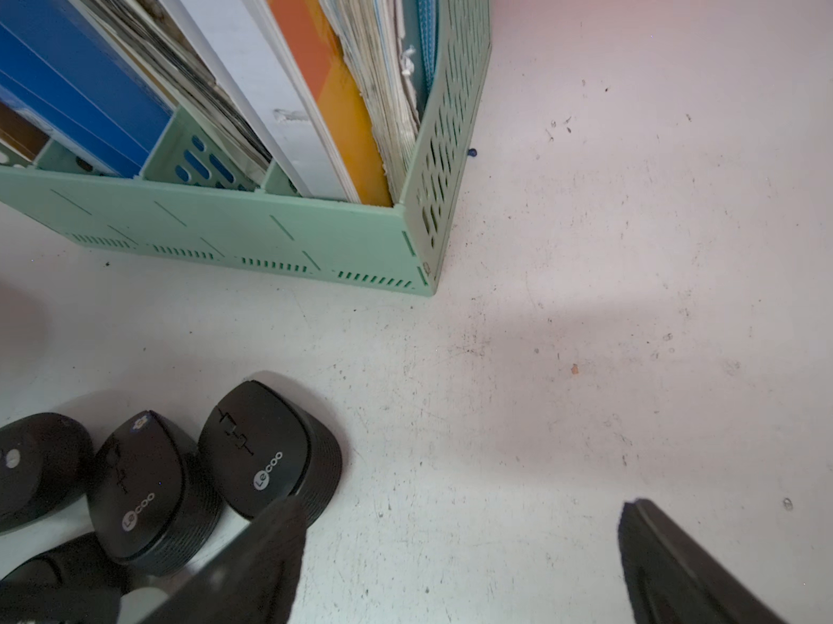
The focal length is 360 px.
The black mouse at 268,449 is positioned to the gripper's left.
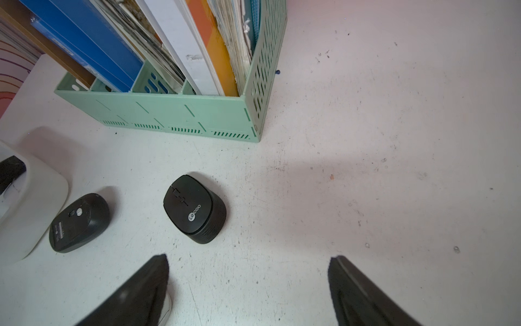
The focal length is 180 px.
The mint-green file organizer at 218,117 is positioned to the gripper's left.
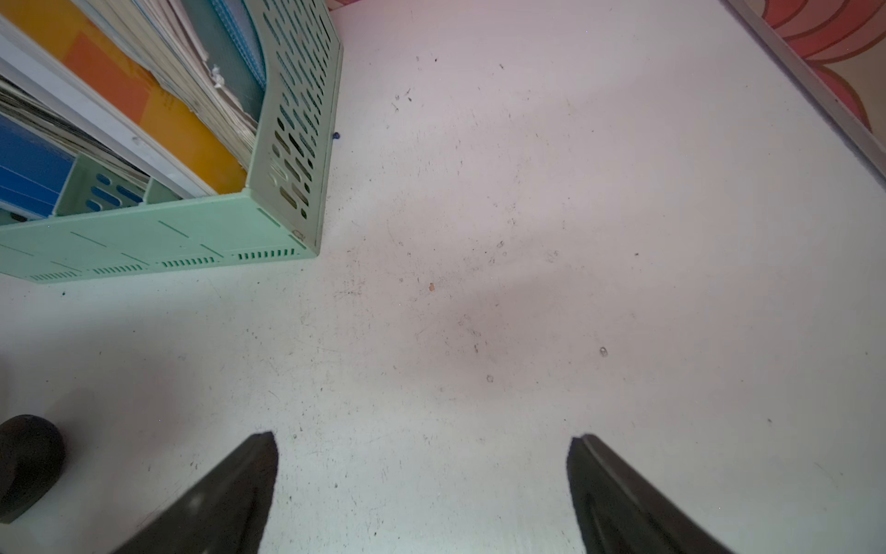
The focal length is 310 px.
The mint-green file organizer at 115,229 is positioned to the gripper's left.
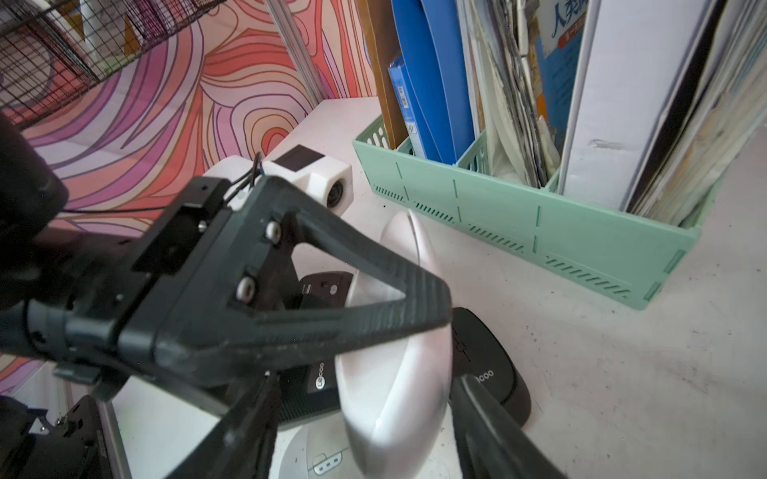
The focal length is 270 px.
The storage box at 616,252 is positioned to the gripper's right.
